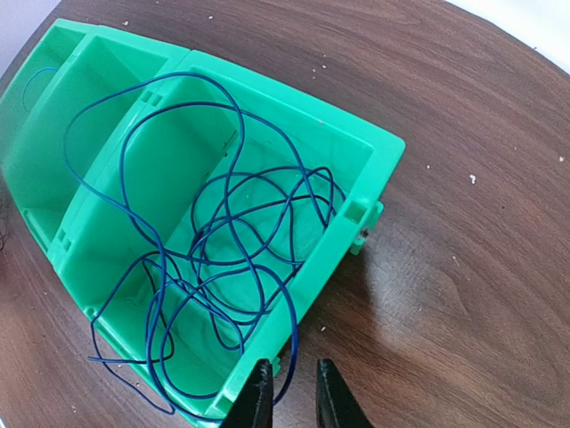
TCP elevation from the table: 3 inches
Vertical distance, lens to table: 7 inches
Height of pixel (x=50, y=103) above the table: 3 inches
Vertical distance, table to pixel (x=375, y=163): 3 inches
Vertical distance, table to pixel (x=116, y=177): 3 inches
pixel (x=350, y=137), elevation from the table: 3 inches
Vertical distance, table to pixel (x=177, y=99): 3 inches
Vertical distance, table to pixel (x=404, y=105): 0 inches
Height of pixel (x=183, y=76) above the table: 3 inches
